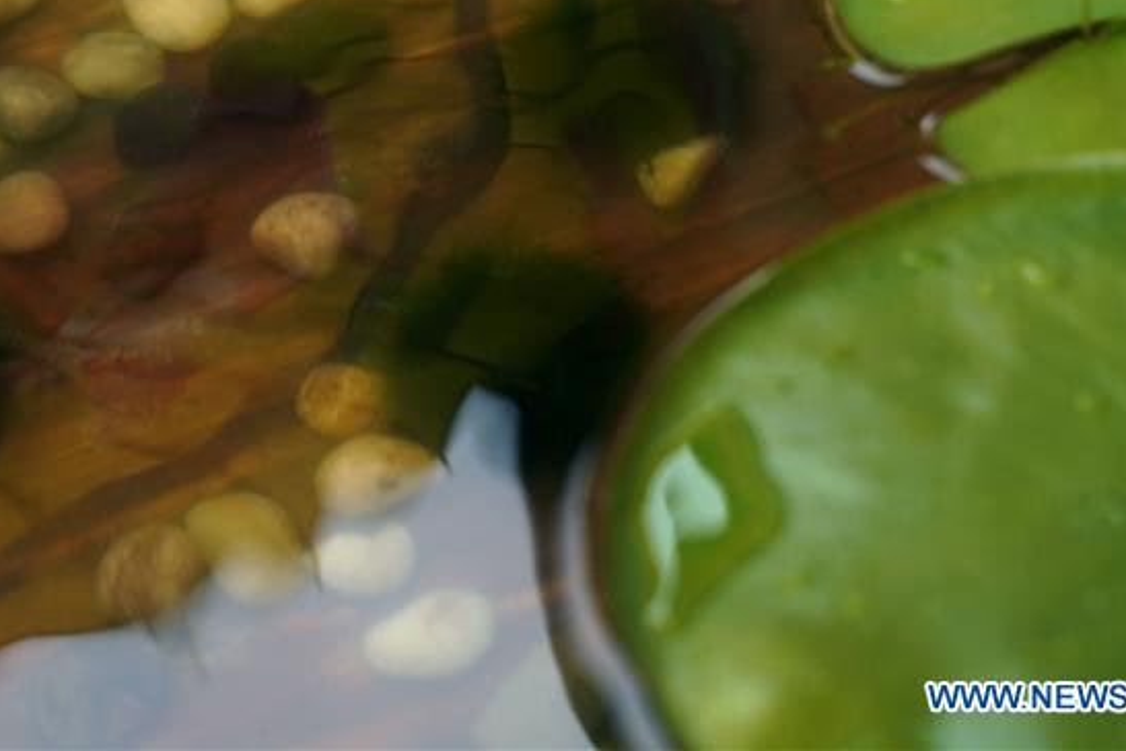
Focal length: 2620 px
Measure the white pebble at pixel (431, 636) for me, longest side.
3.2 centimetres
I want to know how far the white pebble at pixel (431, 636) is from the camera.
62.4 centimetres
